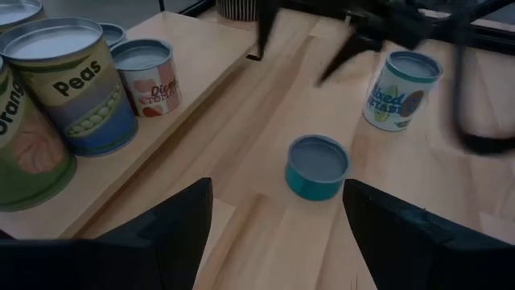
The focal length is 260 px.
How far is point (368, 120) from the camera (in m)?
0.365
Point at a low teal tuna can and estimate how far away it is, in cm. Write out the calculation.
Position in the image: (319, 158)
Edge pixels: (312, 200), (322, 136)
Span in pixels = √((322 - 312)² + (200 - 136)²) = 65 px
True span ≈ 7.4 cm
Depth = focal length · true span / span in pixels = 260 · 7.4 / 65 = 29.6 cm
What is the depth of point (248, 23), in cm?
57.3
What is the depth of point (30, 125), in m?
0.188
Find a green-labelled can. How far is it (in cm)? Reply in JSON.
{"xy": [38, 164], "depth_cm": 19.8}
